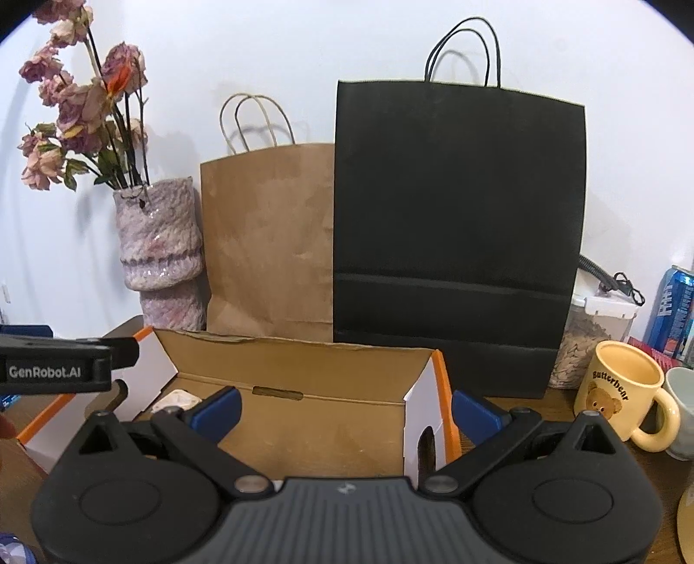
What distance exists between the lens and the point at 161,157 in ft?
1.457

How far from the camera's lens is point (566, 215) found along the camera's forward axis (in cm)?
25.4

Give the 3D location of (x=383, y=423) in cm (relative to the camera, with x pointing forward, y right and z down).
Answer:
(31.1, 3.6, 11.1)

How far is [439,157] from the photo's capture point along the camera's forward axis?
0.272 meters

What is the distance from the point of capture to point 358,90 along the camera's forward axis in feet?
0.864

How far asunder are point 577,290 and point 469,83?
0.292 meters

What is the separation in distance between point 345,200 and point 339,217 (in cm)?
1.9

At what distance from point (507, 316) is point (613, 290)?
152mm

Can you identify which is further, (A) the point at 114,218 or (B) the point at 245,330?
(A) the point at 114,218

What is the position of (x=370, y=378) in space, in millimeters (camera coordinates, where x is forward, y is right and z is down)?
(328, 23, 68)

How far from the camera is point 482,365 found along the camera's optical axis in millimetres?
337

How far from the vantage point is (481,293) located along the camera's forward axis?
1.015 feet

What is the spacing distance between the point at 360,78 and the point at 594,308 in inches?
15.86

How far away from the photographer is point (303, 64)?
1.140ft

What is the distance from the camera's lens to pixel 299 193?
366 mm

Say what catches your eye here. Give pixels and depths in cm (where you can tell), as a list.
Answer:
- yellow bear mug (620, 391)
- grey cup (683, 408)
- lidded jar (590, 343): 30.4 cm
- blue can (675, 313)
- cube (177, 400)

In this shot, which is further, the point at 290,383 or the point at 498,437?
the point at 290,383

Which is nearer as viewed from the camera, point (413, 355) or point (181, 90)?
point (413, 355)
